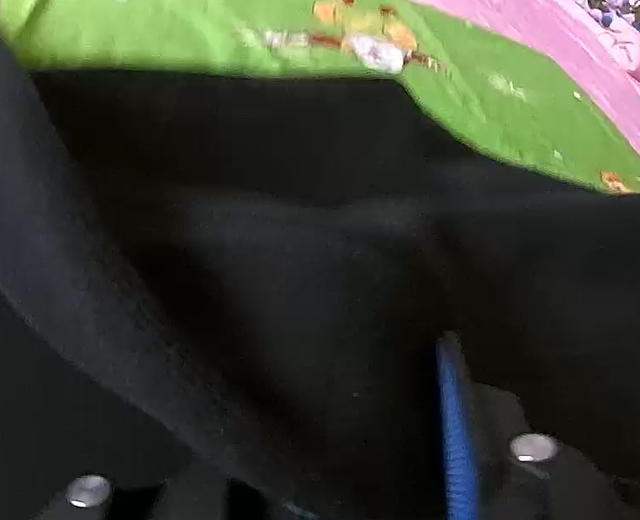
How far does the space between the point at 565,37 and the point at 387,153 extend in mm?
1155

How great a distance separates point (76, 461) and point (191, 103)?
15.7 cm

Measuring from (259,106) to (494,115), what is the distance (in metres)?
0.240

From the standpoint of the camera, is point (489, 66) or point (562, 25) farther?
point (562, 25)

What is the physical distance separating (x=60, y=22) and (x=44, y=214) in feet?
0.745

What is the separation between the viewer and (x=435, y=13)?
0.519m

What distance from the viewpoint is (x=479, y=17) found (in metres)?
0.906

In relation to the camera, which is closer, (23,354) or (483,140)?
(23,354)

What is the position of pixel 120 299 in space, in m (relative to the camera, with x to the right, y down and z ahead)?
(-0.040, 0.008, 0.100)

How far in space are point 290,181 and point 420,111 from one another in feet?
0.340

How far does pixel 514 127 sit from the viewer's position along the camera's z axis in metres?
0.400

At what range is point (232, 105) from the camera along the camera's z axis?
0.756ft

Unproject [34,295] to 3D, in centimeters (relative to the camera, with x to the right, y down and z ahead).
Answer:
(-6.2, 0.8, 10.0)

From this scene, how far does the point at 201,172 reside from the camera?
0.687 ft

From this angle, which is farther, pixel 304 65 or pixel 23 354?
pixel 304 65

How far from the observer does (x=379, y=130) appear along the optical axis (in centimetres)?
25.2

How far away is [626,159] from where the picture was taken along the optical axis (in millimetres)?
479

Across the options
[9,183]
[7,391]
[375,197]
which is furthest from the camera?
[375,197]

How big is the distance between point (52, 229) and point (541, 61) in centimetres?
62.3

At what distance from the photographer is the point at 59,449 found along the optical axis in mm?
136

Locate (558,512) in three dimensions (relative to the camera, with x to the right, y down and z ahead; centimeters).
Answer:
(3.2, 3.7, 6.2)

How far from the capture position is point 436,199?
237mm

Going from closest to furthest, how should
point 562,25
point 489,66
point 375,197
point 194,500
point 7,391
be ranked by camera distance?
point 194,500 < point 7,391 < point 375,197 < point 489,66 < point 562,25
